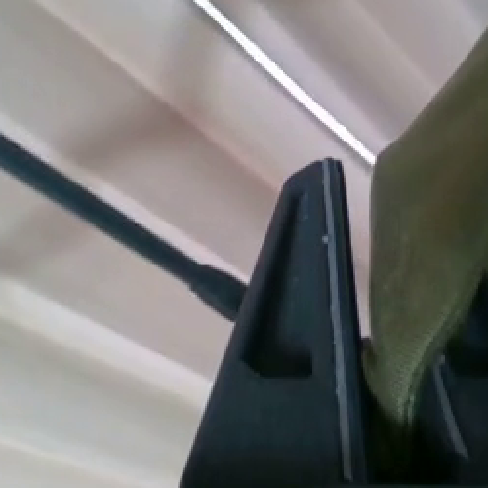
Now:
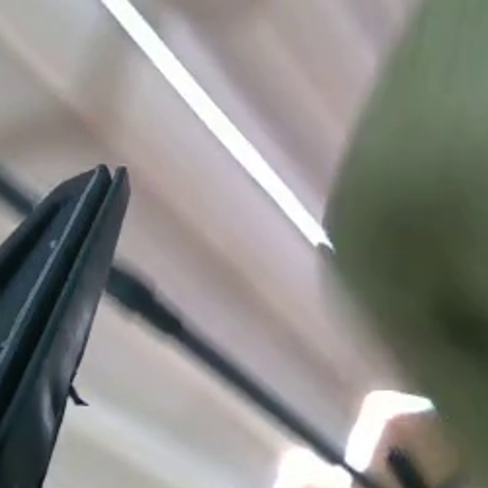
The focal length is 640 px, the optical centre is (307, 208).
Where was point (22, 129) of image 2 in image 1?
[113, 132]
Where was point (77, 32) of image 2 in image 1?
[154, 28]
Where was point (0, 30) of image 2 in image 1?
[81, 36]
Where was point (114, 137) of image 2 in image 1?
[203, 129]
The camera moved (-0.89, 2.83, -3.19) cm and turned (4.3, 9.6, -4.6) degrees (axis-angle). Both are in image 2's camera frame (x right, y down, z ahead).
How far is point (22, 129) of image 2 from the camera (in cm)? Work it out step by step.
In image 1: (113, 132)
Lens distortion: small
With the camera's turn undone = (113, 132) rotated by (-4.3, -9.6, 4.6) degrees = (-4, 156)
Parallax in y = 156 - 129 = 27 px
Pixels from centre = 156 - 208 = -52 px
Depth = (focal length · move down - pixels from centre · move ahead) / parallax = (640 · 2.83 - (-52) · (-3.19)) / 27 = (1811.2 - 165.88) / 27 = 1645.32 / 27 = 60.9 cm
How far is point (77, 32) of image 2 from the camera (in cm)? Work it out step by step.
In image 1: (154, 28)
Lens distortion: small
With the camera's turn undone = (154, 28) rotated by (-4.3, -9.6, 4.6) degrees = (53, 54)
Parallax in x = 53 - 77 = -24 px
Pixels from centre = 53 - 307 = -254 px
Depth = (focal length · move right - pixels from centre · move ahead) / parallax = (640 · (-0.89) - (-254) · (-3.19)) / (-24) = (-569.6 - 810.26) / (-24) = -1379.86 / (-24) = 57.5 cm
